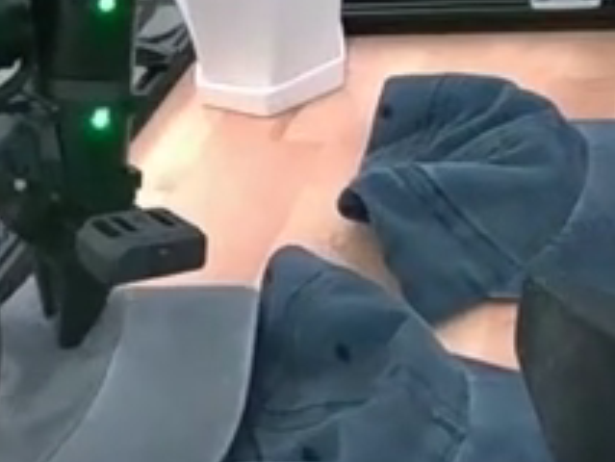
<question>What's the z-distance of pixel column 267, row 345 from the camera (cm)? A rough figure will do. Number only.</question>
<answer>50</answer>
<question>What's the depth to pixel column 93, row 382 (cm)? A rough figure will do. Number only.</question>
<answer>48</answer>
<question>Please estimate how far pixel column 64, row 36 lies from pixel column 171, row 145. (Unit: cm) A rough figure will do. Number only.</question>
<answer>30</answer>
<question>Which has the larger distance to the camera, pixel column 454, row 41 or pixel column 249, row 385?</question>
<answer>pixel column 454, row 41</answer>
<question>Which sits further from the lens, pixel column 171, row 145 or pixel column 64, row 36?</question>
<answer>pixel column 171, row 145</answer>
